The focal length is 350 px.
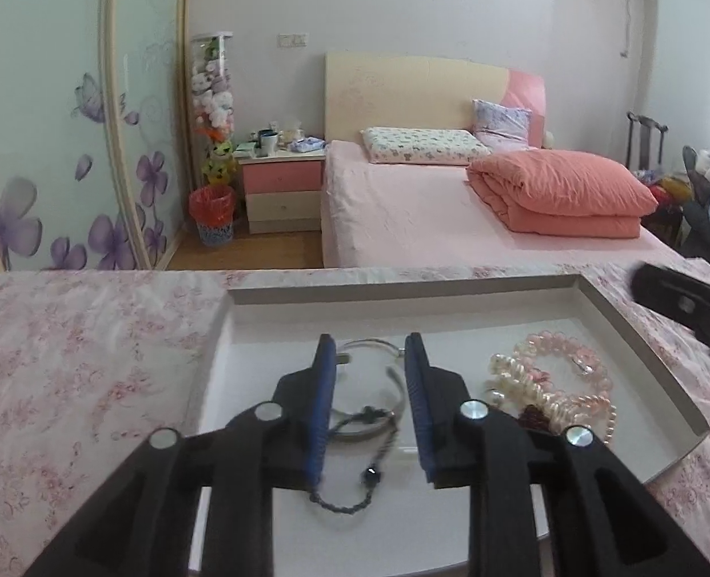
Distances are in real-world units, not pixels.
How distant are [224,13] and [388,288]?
218.4 centimetres

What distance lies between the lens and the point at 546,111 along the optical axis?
204.5 cm

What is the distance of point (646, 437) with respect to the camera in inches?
6.86

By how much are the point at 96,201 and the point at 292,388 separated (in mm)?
1418

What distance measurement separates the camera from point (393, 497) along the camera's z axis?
0.17 metres

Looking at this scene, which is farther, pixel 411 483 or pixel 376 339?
pixel 376 339

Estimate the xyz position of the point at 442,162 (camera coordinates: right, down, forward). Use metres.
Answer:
(0.446, -0.641, 1.680)

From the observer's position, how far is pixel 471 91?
1.88 m

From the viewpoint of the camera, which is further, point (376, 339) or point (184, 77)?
point (184, 77)

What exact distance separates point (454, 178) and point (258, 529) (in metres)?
1.65

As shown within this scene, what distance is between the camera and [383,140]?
5.624 ft

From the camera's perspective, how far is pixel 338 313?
279 millimetres

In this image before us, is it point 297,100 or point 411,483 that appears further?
point 297,100

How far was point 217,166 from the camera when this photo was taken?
6.096 feet

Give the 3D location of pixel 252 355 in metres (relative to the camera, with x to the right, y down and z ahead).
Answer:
(-0.077, 0.051, 0.254)

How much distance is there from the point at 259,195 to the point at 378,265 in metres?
1.18

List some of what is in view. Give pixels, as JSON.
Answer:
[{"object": "thin silver bangle", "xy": [372, 344]}, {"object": "crumpled pink-flowered cloth", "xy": [58, 373]}, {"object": "tray", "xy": [652, 344]}, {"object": "dark twisted cord bracelet", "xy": [355, 464]}]

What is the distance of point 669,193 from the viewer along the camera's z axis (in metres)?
1.50
